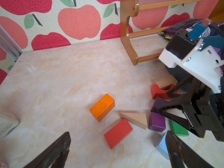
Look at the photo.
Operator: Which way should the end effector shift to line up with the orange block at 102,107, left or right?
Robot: left
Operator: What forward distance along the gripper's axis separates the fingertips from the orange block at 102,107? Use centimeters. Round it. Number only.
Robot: 11
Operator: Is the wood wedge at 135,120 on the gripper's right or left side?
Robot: right
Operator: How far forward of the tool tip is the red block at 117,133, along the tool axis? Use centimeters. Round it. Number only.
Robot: 7
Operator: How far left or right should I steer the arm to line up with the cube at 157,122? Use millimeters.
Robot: right 86
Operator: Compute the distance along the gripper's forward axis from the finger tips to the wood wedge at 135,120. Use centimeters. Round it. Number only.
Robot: 9
